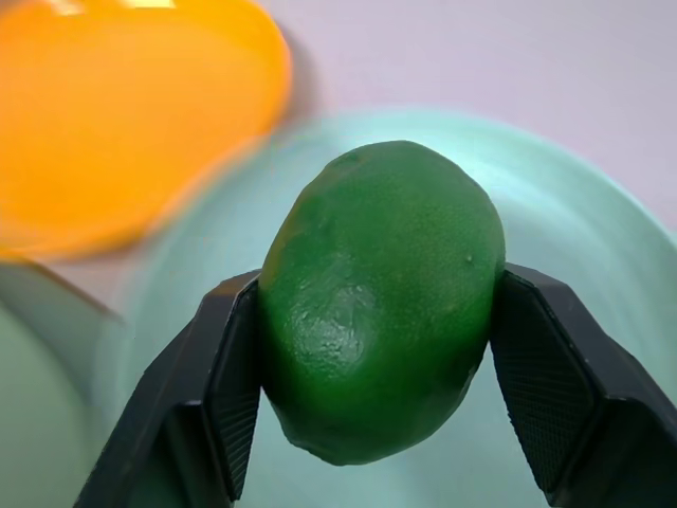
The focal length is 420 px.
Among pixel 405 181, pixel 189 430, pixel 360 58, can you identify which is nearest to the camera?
pixel 189 430

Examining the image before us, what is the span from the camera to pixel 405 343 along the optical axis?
0.234 feet

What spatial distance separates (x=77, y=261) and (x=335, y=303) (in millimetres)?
144

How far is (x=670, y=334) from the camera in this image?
13.9cm

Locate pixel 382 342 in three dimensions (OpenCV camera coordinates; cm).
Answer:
(0.8, 1.5, 7.1)

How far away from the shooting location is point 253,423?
0.080 m

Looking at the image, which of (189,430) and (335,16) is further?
(335,16)

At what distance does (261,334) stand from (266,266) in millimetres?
14

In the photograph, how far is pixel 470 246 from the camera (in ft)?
0.264

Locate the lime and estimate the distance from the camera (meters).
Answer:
(381,303), 0.072 meters

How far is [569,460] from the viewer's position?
0.214 ft

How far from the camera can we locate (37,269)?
0.171 meters

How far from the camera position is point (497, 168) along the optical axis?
0.591 ft

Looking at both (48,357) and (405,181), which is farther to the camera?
(48,357)

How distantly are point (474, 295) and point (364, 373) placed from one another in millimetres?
26

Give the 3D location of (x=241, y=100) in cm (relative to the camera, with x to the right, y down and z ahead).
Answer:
(-4.6, -7.7, 21.0)

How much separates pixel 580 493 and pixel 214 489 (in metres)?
0.058

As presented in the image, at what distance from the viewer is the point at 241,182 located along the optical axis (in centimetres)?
17.0
